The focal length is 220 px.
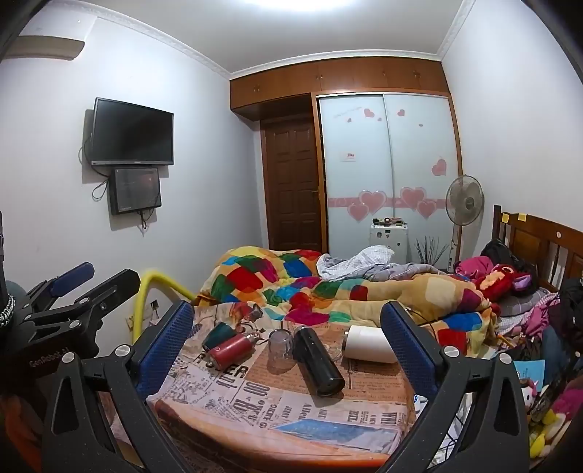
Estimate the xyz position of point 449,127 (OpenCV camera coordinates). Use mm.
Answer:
(1740, -1197, 1672)

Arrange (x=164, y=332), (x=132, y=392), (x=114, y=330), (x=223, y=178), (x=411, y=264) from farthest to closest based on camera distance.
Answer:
(x=223, y=178), (x=114, y=330), (x=411, y=264), (x=164, y=332), (x=132, y=392)

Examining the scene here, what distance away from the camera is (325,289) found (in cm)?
103.0

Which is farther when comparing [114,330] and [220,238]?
[220,238]

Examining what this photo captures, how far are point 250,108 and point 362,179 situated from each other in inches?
63.85

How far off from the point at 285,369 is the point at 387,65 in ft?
9.07

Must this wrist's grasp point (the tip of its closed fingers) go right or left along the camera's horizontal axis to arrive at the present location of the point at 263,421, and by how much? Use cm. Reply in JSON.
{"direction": "left", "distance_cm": 4.1}

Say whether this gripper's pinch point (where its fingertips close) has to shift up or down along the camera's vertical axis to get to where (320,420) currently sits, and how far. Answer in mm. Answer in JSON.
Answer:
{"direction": "down", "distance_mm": 310}

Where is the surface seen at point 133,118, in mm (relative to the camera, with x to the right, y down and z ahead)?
(-1020, -835, 1107)

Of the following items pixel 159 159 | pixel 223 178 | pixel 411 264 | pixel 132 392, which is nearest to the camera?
pixel 132 392

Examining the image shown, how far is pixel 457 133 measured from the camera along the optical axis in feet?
5.38

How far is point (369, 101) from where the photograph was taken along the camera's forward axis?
1927 mm

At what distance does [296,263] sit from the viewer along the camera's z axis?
1.30 m

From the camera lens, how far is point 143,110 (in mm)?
1170

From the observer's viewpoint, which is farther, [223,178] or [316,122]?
[223,178]

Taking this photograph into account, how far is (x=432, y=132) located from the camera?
1.76m

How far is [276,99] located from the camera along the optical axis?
2217 millimetres

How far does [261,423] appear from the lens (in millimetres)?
333

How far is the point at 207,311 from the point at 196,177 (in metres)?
1.41

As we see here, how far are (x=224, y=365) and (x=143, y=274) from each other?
1239 millimetres

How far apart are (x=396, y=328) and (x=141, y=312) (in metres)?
1.60

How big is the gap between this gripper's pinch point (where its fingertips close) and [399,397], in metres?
0.43

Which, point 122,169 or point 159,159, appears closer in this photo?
point 122,169

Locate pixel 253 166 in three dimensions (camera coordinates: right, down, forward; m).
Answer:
(-0.429, -1.060, 3.055)

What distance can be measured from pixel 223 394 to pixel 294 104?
9.336 ft

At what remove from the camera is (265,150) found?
3.05 m

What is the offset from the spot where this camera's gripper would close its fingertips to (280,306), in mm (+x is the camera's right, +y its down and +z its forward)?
(-18, 261, 857)
